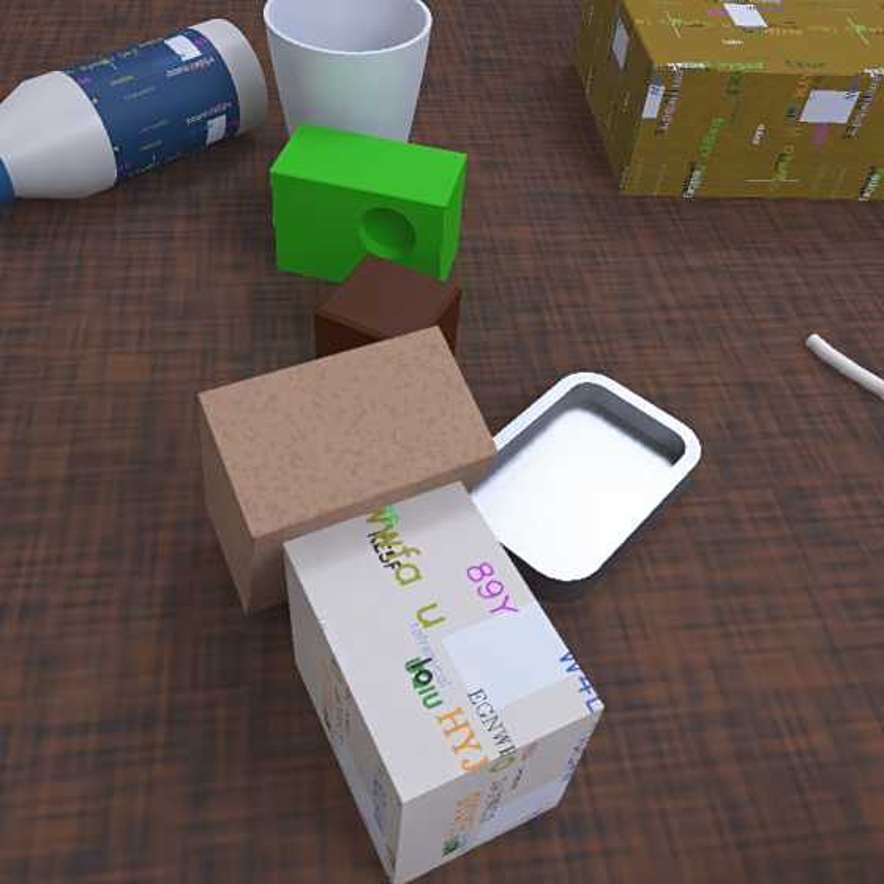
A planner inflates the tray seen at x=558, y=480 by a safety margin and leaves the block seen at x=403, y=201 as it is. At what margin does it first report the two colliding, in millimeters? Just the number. 66
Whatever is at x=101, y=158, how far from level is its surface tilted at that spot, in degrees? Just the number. 88
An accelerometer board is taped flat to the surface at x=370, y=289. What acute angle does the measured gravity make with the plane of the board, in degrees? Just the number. 90
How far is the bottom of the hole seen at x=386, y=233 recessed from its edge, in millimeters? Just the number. 6
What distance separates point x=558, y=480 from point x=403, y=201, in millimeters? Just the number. 112
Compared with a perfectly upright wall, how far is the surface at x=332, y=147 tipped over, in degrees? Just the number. 90
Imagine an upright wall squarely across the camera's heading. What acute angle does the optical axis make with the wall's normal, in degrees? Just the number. 49
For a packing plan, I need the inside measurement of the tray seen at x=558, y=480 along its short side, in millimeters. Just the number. 43
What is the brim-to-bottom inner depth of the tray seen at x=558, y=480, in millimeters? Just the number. 8
